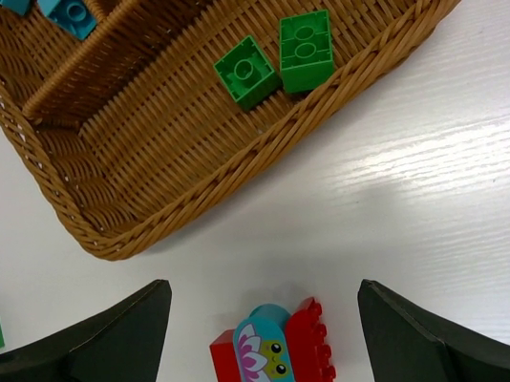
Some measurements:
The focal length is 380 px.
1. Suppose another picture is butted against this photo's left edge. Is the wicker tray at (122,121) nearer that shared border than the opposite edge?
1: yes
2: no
1
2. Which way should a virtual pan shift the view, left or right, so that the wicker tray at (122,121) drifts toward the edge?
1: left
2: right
2
